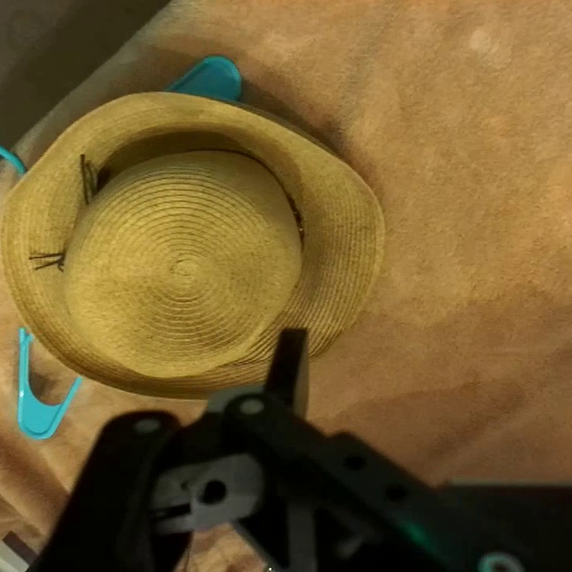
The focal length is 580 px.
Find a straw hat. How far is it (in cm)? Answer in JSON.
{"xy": [194, 223], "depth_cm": 41.3}
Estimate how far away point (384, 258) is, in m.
0.535
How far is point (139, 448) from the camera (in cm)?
10.0
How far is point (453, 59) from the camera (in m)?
0.466
